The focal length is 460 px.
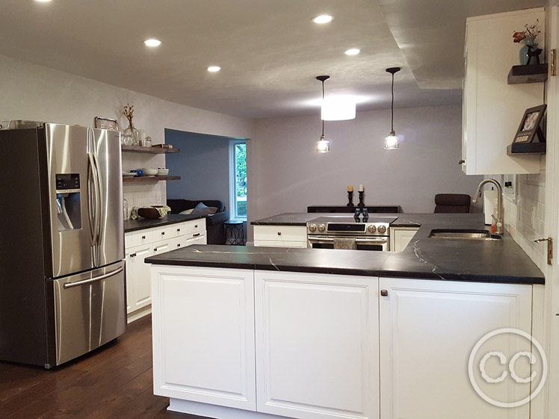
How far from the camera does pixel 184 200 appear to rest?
9469 millimetres

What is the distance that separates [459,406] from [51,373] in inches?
102

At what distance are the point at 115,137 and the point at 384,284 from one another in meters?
2.53

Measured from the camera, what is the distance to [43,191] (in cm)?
307

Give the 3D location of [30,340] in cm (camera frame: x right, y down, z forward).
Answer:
(-173, 91, 319)

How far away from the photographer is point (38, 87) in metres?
3.93

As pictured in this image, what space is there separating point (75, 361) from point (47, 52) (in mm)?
2346

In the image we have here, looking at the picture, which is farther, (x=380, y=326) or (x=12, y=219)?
(x=12, y=219)

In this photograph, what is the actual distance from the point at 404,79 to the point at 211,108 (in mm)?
2846

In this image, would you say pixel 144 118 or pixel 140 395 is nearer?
pixel 140 395

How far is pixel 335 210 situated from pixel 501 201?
4285mm

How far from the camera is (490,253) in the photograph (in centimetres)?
247

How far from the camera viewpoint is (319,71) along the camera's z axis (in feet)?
14.4

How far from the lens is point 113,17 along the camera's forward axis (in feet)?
9.20

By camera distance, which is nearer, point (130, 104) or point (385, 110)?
point (130, 104)

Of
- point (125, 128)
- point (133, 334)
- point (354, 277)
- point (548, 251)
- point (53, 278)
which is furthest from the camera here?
point (125, 128)

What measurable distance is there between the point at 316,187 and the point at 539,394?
627 centimetres

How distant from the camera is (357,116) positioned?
7.64m

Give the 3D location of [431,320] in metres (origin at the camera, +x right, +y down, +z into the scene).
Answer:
(0.67, 0.49, 2.01)

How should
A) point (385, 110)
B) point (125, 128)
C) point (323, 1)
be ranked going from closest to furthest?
1. point (323, 1)
2. point (125, 128)
3. point (385, 110)

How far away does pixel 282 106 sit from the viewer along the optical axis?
6.69m

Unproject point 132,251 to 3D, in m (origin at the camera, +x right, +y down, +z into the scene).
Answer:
(-1.33, 0.38, 4.14)

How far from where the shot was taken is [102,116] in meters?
4.64
